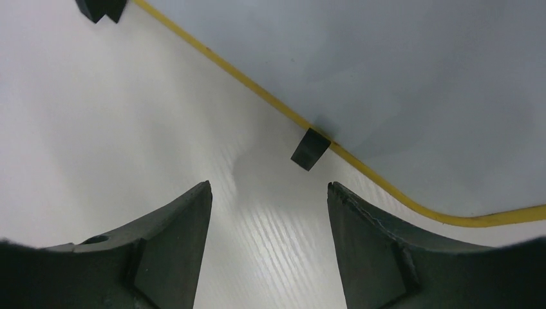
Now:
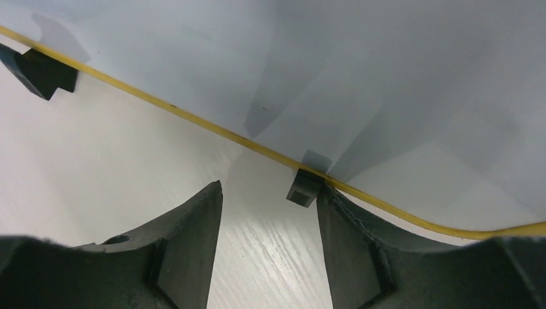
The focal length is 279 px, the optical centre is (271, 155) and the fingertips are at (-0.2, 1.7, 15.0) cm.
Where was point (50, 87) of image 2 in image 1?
[99, 11]
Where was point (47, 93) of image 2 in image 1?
[95, 16]
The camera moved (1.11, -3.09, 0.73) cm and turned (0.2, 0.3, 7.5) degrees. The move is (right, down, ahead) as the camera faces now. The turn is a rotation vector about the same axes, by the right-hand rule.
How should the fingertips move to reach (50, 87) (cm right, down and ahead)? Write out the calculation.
In image 1: (99, 11)
Lens distortion: small
Corrected for the turn = (99, 11) rotated by (-0.2, -0.3, -7.5) degrees = (80, 36)
Shift in y = 36 - 87 = -51 px
Pixels from centre = 36 - 155 = -119 px
Depth = (focal length * move down - pixels from centre * move ahead) / shift = (279 * (-3.09) - (-119) * 0.73) / (-51) = (-862.11 - (-86.87)) / (-51) = -775.24 / (-51) = 15.2 cm
Right of the camera: about -12.2 cm
Down from the camera: about -3.7 cm
Offset = (right, down, depth) - fingertips = (-12.2, -3.7, 15.2) - (-0.2, 1.7, 15.0) = (-12.0, -5.4, 0.2) cm
If I closed now, would that point be between the fingertips? no
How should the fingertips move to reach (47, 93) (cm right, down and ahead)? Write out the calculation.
In image 1: (95, 16)
Lens distortion: small
Corrected for the turn = (95, 16) rotated by (-0.2, -0.3, -7.5) degrees = (77, 41)
Shift in y = 41 - 93 = -52 px
Pixels from centre = 41 - 155 = -114 px
Depth = (focal length * move down - pixels from centre * move ahead) / shift = (279 * (-3.09) - (-114) * 0.73) / (-52) = (-862.11 - (-83.22)) / (-52) = -778.89 / (-52) = 15.0 cm
Right of the camera: about -12.2 cm
Down from the camera: about -3.4 cm
Offset = (right, down, depth) - fingertips = (-12.2, -3.4, 15.0) - (-0.2, 1.7, 15.0) = (-12.0, -5.1, 0.0) cm
If I closed now, would that point be between the fingertips? no
